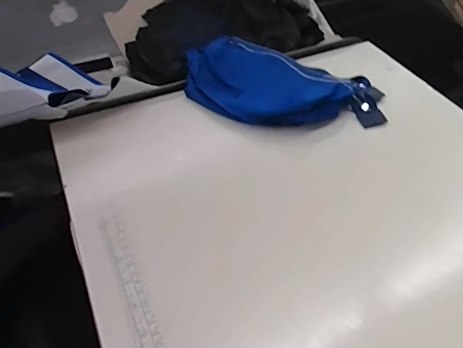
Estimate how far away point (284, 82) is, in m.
0.56
